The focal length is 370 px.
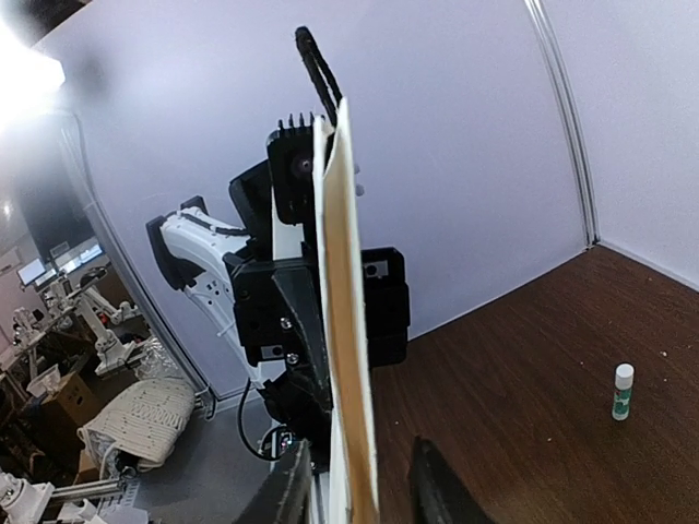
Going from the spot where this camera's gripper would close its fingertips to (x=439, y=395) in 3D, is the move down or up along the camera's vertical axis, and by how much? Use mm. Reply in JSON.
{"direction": "down", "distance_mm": 172}

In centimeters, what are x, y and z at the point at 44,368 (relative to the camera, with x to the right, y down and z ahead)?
(-285.0, 100.0, 246.7)

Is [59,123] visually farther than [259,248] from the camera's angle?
Yes

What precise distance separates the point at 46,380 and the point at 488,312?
306.7 centimetres

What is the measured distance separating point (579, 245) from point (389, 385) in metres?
0.61

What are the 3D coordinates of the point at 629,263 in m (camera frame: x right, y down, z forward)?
(0.588, 0.009, 0.643)

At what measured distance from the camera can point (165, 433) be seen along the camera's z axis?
63.9 cm

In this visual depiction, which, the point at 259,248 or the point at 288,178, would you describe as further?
the point at 259,248

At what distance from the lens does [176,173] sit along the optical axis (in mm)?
626

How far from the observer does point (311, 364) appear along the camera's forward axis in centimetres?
14.2

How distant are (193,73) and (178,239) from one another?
1.135 ft

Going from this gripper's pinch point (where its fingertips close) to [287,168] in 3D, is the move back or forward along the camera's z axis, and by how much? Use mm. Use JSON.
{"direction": "forward", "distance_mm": 81}

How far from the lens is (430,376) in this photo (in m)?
0.63

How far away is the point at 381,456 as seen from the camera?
509mm

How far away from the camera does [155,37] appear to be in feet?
1.75

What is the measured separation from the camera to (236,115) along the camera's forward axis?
61.4 cm

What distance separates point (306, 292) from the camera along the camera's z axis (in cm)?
17.6

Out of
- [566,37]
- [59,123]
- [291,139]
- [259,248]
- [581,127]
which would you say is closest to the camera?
[291,139]

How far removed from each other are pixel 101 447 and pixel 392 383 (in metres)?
0.67

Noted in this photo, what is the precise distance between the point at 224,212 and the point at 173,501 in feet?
1.85

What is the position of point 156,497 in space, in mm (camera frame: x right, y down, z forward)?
(-386, 464, 548)

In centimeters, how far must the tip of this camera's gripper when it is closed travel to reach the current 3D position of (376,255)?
13.6

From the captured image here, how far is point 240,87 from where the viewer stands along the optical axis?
1.965 ft

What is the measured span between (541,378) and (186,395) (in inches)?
28.70

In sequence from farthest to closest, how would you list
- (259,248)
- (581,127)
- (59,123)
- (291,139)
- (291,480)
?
(581,127), (59,123), (259,248), (291,139), (291,480)

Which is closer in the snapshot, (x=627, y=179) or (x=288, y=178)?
(x=288, y=178)

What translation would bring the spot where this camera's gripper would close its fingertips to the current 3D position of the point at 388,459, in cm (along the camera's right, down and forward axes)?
(4.9, 24.5, 40.8)
